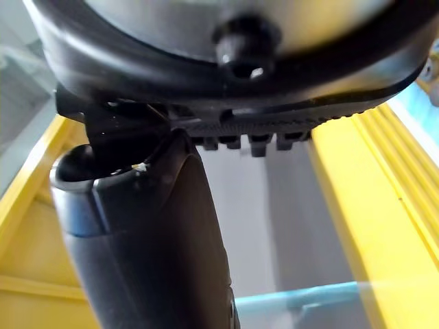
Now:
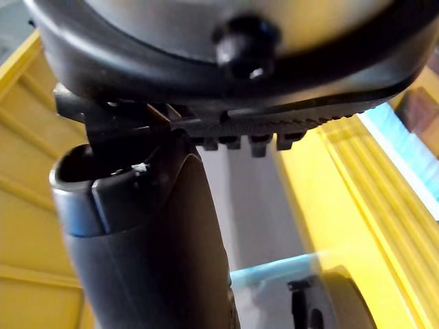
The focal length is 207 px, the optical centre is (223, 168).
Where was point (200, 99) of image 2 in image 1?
on the gripper
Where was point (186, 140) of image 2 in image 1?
on the gripper
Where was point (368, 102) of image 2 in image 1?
on the gripper
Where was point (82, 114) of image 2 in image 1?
on the gripper
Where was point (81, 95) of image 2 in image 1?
on the gripper
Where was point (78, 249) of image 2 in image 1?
on the gripper
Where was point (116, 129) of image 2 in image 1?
on the gripper
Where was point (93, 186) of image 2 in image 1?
on the gripper
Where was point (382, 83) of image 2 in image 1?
on the gripper
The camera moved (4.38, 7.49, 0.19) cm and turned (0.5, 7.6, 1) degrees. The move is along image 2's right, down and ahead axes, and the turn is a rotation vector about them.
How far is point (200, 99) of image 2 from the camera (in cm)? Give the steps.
Same point in image 1: it moves with the camera, so can't triangulate
Depth by eye ≈ 6.2 cm
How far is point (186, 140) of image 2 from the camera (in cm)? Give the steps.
Same point in image 1: it moves with the camera, so can't triangulate
Depth by eye ≈ 7.3 cm
